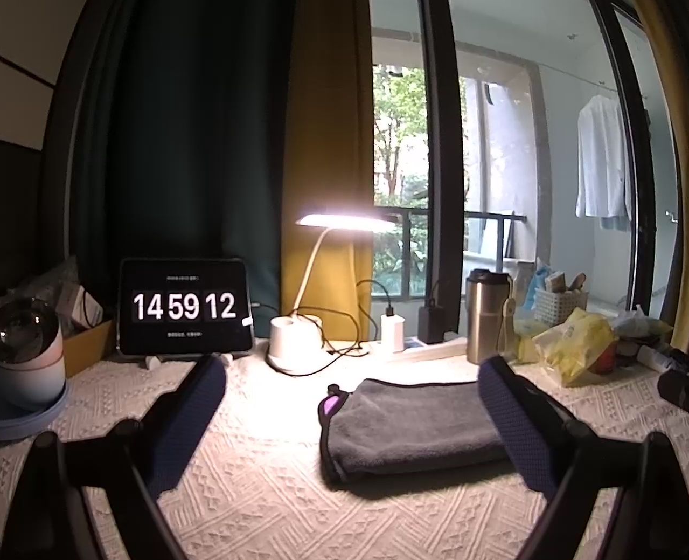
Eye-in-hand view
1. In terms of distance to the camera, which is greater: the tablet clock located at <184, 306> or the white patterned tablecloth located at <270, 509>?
tablet clock
